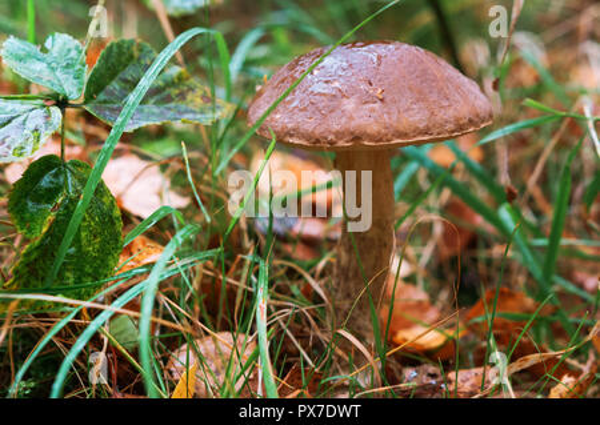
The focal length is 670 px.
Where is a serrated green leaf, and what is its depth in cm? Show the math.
Location: (159, 96)
Endpoints: (91, 73), (230, 112)
Span in the image = √((230 − 91)² + (112 − 73)²) = 144 px
Real span ≈ 5.6 cm
Distance from the camera = focal length × real span ÷ span in the image = 670 × 5.6 ÷ 144 = 26.1 cm
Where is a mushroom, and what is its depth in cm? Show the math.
Location: (368, 140)
Endpoints: (352, 332), (379, 41)
Span in the image = √((379 − 352)² + (332 − 41)²) = 292 px
Real span ≈ 10.5 cm
Distance from the camera = focal length × real span ÷ span in the image = 670 × 10.5 ÷ 292 = 24.1 cm
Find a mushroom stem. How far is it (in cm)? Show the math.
Location: (364, 240)
Endpoints: (356, 336), (371, 151)
Span in the image = √((371 − 356)² + (336 − 151)²) = 186 px
Real span ≈ 7.9 cm
Distance from the camera = focal length × real span ÷ span in the image = 670 × 7.9 ÷ 186 = 28.5 cm
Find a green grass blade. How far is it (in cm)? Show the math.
Location: (115, 140)
Endpoints: (46, 284), (192, 28)
Span in the image = √((192 − 46)² + (284 − 28)²) = 295 px
Real span ≈ 10.4 cm
Distance from the camera = focal length × real span ÷ span in the image = 670 × 10.4 ÷ 295 = 23.6 cm
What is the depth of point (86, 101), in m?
0.248
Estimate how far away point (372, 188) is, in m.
0.277
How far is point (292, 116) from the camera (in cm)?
23.9
